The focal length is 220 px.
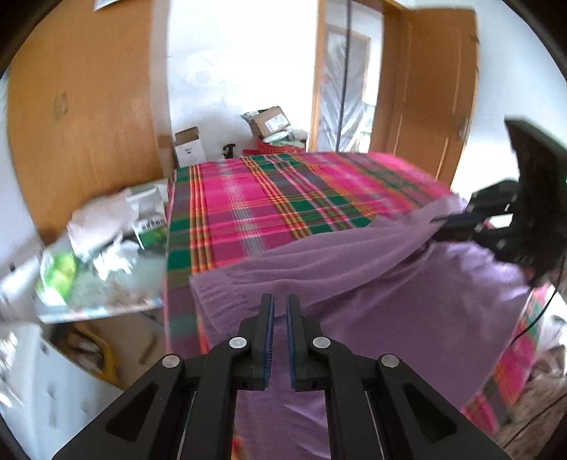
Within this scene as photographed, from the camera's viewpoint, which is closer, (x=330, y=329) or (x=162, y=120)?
(x=330, y=329)

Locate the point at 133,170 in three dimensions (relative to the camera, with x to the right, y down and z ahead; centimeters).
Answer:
(-60.3, -29.5, 70.5)

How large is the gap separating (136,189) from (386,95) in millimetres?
2133

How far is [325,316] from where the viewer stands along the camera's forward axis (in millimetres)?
203

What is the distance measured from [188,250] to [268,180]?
25.1cm

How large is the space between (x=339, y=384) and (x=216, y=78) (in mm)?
1507

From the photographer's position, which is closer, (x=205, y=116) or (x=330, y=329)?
(x=330, y=329)

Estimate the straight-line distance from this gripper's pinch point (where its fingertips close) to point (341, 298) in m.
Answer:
0.108

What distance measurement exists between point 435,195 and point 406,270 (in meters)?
0.389

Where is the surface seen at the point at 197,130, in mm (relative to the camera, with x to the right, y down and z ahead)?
(-526, -702, 1165)

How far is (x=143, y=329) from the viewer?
0.849 m

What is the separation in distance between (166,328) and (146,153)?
0.791 meters

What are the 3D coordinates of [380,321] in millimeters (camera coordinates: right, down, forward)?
(104, 83, 205)

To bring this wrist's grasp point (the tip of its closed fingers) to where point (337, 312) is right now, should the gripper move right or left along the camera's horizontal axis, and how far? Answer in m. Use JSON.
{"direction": "right", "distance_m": 0.056}

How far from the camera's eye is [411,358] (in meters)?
0.170

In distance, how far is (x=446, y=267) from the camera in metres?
0.263

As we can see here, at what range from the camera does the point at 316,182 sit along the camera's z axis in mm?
466

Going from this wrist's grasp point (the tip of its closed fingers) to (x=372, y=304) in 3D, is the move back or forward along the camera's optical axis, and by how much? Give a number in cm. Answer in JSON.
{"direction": "forward", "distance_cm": 9.0}

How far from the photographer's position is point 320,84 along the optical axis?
124.6cm

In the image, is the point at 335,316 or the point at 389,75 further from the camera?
the point at 389,75

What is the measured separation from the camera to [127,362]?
70.5 centimetres

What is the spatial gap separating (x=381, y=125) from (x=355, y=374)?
2.295m

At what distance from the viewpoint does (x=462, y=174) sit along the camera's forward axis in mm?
1212

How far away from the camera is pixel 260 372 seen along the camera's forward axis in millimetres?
67

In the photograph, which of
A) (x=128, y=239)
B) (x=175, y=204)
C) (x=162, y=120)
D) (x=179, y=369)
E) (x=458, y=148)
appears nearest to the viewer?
(x=179, y=369)

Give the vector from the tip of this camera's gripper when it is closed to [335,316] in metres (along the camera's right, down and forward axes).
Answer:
(0.053, 0.038, 0.074)

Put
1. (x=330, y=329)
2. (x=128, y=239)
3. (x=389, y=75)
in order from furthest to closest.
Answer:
(x=389, y=75)
(x=128, y=239)
(x=330, y=329)
